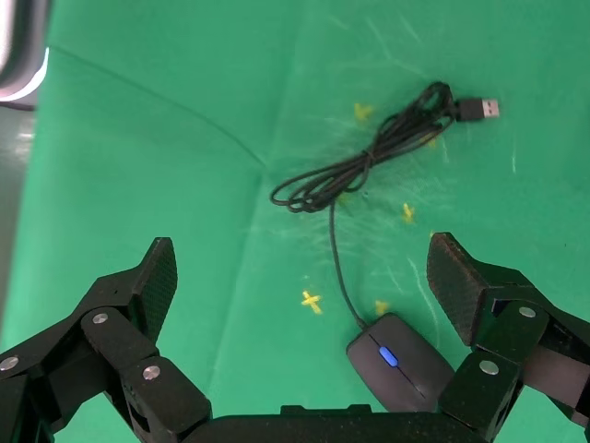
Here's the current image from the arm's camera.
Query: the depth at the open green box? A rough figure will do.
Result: I don't see any open green box in this image.
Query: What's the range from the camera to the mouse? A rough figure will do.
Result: Its depth is about 31 cm.
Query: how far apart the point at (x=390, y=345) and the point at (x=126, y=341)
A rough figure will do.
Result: Estimated: 26 cm.
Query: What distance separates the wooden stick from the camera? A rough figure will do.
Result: I can't spot any wooden stick.
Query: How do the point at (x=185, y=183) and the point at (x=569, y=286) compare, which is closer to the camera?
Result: The point at (x=185, y=183) is in front.
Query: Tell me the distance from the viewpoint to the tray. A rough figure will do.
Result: I don't see the tray anywhere in the frame.
